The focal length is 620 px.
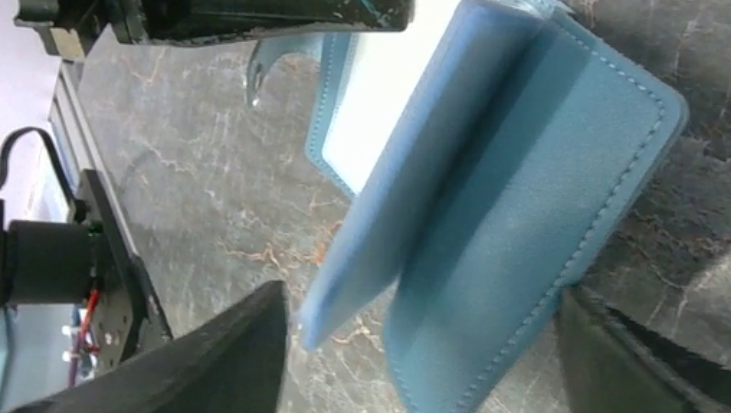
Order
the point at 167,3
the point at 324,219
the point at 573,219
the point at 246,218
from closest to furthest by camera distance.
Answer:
the point at 573,219 → the point at 167,3 → the point at 324,219 → the point at 246,218

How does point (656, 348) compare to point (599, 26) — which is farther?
point (599, 26)

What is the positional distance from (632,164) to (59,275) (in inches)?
17.69

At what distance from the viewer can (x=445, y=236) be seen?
6.35 inches

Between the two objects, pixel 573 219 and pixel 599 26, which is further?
pixel 599 26

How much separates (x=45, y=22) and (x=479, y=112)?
11.5cm

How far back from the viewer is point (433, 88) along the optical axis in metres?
0.128

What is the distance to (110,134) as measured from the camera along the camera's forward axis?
1.798ft

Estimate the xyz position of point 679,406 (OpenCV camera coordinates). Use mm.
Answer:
(39, 25, 73)

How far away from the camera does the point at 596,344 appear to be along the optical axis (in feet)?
0.359

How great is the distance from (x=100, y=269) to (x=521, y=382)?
390mm

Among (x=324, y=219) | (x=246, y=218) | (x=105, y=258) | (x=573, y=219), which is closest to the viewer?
(x=573, y=219)

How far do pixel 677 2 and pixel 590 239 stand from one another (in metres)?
0.071

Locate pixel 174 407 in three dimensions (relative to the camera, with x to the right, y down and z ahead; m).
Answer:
(-0.025, 0.027, 0.084)

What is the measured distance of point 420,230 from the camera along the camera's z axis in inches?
6.57

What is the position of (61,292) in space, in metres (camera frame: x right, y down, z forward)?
(-0.221, 0.064, 0.476)

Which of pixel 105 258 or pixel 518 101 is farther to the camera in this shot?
pixel 105 258

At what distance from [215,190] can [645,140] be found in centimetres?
28.3

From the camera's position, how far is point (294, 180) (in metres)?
0.294

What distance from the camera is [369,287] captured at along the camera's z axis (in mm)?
166

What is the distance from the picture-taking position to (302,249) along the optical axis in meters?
0.282

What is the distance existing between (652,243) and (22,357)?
760 mm

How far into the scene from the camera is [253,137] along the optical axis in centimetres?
33.2
